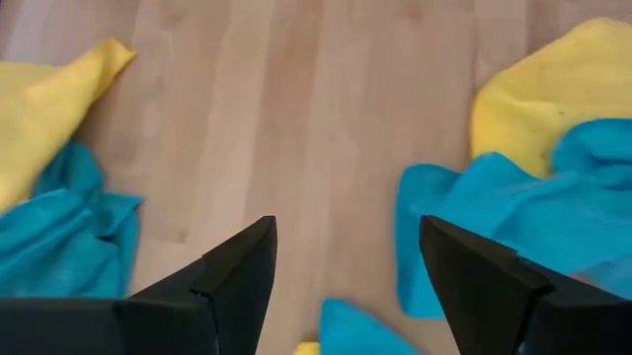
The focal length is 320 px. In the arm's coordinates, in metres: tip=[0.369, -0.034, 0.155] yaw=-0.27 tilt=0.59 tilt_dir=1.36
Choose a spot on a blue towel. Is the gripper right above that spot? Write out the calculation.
Blue towel: pixel (354, 334)
Spot straight below the gripper: (338, 249)
Gap right in the image ≈ 0.010 m
Gap up in the image ≈ -0.062 m
Image right, in the arm's axes = (cos(yaw), sin(yaw)) = (cos(-0.27), sin(-0.27)) = (0.964, -0.267)
Image up, in the arm's axes = (-sin(yaw), cos(yaw)) = (0.267, 0.964)
Move = gap right × image right + gap up × image up = 0.010 × (0.964, -0.267) + (-0.062) × (0.267, 0.964) = (-0.007, -0.062) m
New position = tip + move = (0.369, -0.034) + (-0.007, -0.062) = (0.362, -0.096) m
Distance to move = √((-0.007)² + (-0.062)²) = 0.062 m
Lined up (within 0.02 m)? 0.062 ≥ 0.02, so no
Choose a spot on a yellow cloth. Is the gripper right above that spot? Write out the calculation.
Yellow cloth: pixel (565, 88)
Spot straight below the gripper: (338, 249)
Gap right in the image ≈ 0.196 m
Gap up in the image ≈ 0.134 m
Image right, in the arm's axes = (cos(yaw), sin(yaw)) = (cos(-0.27), sin(-0.27)) = (0.964, -0.267)
Image up, in the arm's axes = (-sin(yaw), cos(yaw)) = (0.267, 0.964)
Move = gap right × image right + gap up × image up = 0.196 × (0.964, -0.267) + 0.134 × (0.267, 0.964) = (0.225, 0.077) m
New position = tip + move = (0.369, -0.034) + (0.225, 0.077) = (0.594, 0.043) m
Distance to move = √(0.225² + 0.077²) = 0.238 m
Lined up (within 0.02 m)? 0.238 ≥ 0.02, so no
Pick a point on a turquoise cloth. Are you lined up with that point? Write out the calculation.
Turquoise cloth: pixel (558, 217)
Spot straight below the gripper: (338, 249)
Gap right in the image ≈ 0.143 m
Gap up in the image ≈ 0.019 m
Image right, in the arm's axes = (cos(yaw), sin(yaw)) = (cos(-0.27), sin(-0.27)) = (0.964, -0.267)
Image up, in the arm's axes = (-sin(yaw), cos(yaw)) = (0.267, 0.964)
Move = gap right × image right + gap up × image up = 0.143 × (0.964, -0.267) + 0.019 × (0.267, 0.964) = (0.143, -0.020) m
New position = tip + move = (0.369, -0.034) + (0.143, -0.020) = (0.512, -0.054) m
Distance to move = √(0.143² + (-0.020)²) = 0.144 m
Lined up (within 0.02 m)? 0.144 ≥ 0.02, so no
